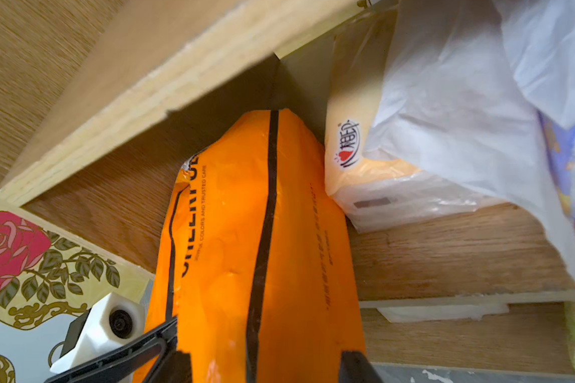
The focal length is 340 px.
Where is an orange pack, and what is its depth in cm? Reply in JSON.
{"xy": [253, 281], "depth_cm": 12.1}
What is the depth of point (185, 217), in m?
0.17
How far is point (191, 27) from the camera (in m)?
0.08
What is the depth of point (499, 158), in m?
0.12
